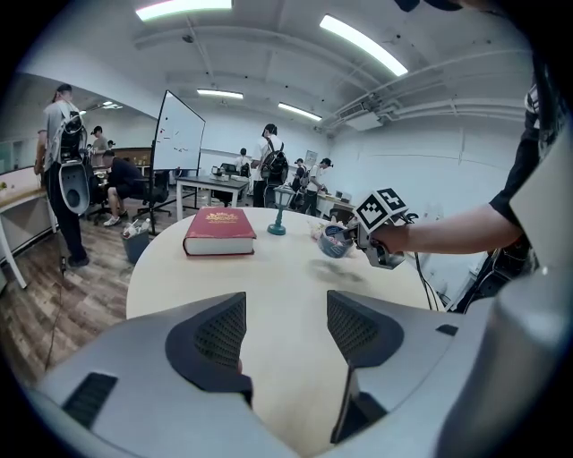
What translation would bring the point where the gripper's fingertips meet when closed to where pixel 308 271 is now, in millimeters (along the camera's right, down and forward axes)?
(49, 57, 228)

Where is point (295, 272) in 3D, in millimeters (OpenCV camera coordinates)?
(24, 108, 326)

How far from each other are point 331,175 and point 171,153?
15.457ft

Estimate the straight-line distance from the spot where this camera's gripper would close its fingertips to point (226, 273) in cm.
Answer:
21.0

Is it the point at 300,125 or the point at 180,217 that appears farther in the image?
the point at 300,125

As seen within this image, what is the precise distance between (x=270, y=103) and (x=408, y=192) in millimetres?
4576

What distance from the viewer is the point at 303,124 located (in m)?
4.303

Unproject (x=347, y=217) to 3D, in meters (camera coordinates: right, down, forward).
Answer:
(1.333, -0.240, 2.778)

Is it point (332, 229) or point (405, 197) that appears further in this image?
point (405, 197)

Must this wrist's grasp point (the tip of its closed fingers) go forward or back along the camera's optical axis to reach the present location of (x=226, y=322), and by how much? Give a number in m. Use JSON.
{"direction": "back", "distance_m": 0.045}

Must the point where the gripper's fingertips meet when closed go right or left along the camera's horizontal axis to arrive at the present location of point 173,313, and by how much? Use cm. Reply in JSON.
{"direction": "left", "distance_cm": 6.3}

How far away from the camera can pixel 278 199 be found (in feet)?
1.567

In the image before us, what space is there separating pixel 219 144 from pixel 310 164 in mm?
3361

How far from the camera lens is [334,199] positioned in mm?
3421

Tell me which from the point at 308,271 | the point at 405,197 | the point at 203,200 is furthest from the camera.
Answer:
the point at 203,200

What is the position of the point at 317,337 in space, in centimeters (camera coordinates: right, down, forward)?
(4.8, 17.0, 17.5)

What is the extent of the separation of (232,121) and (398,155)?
4.891 m

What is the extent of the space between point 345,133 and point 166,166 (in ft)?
17.263

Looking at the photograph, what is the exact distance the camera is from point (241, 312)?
8.1 cm

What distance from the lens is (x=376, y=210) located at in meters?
0.233

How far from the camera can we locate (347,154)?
12.782ft

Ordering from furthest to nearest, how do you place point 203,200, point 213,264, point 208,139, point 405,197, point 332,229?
point 208,139
point 203,200
point 405,197
point 332,229
point 213,264

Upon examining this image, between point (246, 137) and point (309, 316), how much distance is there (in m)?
5.179

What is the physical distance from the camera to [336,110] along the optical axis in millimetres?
3187

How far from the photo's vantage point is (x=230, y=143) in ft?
12.871

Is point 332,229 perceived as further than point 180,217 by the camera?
No

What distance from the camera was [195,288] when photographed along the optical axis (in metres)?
0.207
